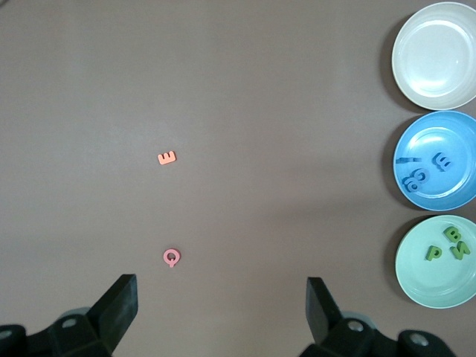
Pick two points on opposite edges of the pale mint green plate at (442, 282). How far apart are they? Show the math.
Actual size ≈ 19.6 cm
Opposite edges: (435, 216), (435, 308)
Apparent size = 308 - 216 = 92 px
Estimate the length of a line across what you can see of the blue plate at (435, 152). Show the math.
Actual size ≈ 19.6 cm
Opposite edges: (434, 111), (434, 210)
Apparent size = 210 - 111 = 99 px
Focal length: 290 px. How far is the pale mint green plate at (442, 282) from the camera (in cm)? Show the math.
Depth = focal length * actual size / apparent size = 290 * 19.6 / 92 = 61.8 cm
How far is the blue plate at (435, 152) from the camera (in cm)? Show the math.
Depth = focal length * actual size / apparent size = 290 * 19.6 / 99 = 57.4 cm
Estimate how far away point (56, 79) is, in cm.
55.9
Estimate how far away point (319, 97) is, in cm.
57.1
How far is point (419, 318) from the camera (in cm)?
62.2
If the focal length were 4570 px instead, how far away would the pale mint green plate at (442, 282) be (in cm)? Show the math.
Depth = focal length * actual size / apparent size = 4570 * 19.6 / 92 = 973.6 cm
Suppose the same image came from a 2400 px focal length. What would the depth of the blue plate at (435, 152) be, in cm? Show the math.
Depth = focal length * actual size / apparent size = 2400 * 19.6 / 99 = 475.2 cm
